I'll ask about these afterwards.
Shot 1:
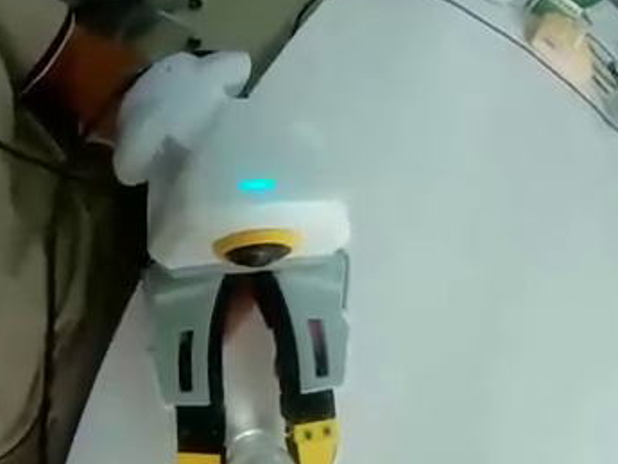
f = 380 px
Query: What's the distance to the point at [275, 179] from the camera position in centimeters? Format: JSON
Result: {"answer_cm": 11}
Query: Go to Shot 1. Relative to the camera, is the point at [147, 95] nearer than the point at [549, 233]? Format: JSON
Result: {"answer": true}
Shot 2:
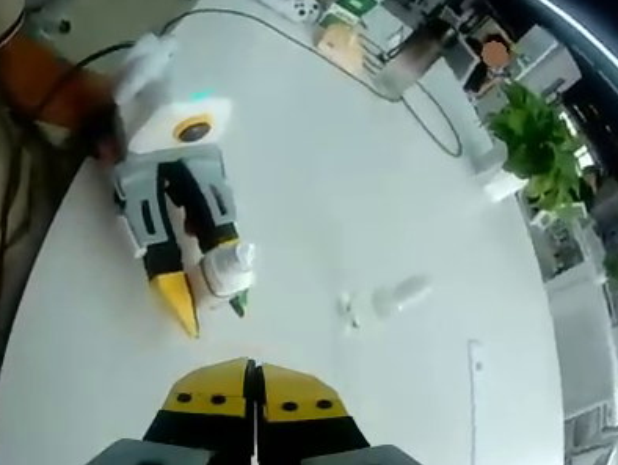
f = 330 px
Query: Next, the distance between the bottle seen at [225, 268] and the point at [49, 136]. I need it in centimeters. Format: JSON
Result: {"answer_cm": 27}
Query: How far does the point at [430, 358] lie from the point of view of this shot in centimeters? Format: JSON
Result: {"answer_cm": 41}
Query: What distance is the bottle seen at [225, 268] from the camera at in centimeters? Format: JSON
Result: {"answer_cm": 19}
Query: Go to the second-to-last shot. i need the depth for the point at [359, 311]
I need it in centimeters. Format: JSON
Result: {"answer_cm": 25}
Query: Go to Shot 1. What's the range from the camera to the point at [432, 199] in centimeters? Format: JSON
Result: {"answer_cm": 29}
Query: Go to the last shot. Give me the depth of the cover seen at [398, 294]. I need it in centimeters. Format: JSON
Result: {"answer_cm": 30}
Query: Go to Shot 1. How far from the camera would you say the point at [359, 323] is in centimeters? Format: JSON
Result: {"answer_cm": 24}
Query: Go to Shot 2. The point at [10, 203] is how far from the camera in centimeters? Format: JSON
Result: {"answer_cm": 21}
